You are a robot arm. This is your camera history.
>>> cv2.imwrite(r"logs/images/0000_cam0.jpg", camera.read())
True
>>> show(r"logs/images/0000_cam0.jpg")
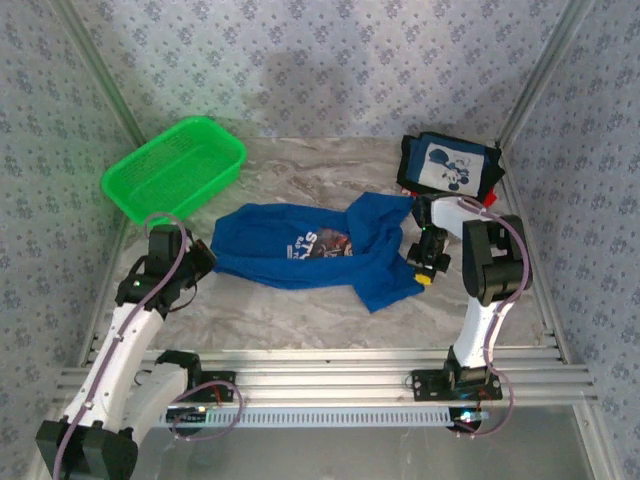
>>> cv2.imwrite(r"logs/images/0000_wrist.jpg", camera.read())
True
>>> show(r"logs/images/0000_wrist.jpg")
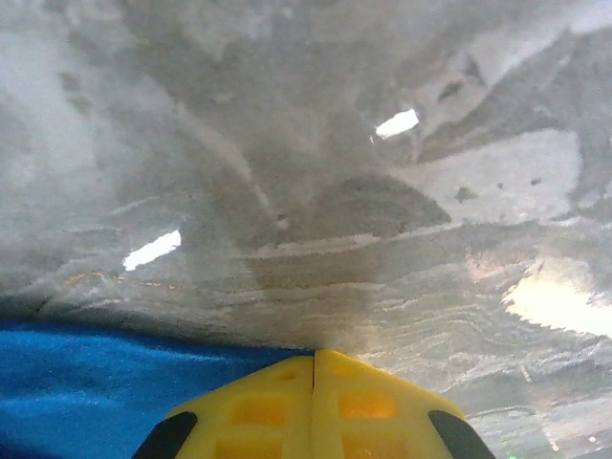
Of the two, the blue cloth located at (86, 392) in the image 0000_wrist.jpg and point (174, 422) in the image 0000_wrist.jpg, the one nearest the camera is point (174, 422) in the image 0000_wrist.jpg.
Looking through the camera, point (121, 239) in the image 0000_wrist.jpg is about 0.059 m away.
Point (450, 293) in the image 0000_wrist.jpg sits 0.082 m from the camera.
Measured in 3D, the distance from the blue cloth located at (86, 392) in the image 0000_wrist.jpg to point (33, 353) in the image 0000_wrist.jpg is 0.018 m.
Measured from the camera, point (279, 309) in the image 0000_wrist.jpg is 0.076 m away.
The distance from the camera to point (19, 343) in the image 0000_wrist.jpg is 0.069 m.
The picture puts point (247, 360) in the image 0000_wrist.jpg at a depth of 0.083 m.
